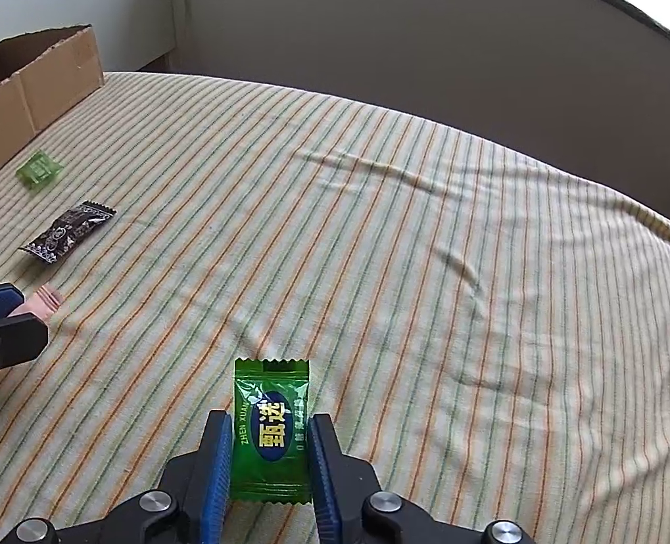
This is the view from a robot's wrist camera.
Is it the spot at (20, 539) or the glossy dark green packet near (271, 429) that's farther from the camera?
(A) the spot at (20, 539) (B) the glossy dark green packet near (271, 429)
(B) the glossy dark green packet near (271, 429)
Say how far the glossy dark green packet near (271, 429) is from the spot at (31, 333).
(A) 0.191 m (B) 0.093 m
(B) 0.093 m
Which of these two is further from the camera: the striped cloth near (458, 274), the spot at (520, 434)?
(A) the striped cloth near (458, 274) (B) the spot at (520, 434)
(A) the striped cloth near (458, 274)
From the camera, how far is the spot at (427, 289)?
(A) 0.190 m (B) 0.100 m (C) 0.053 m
(A) 0.190 m
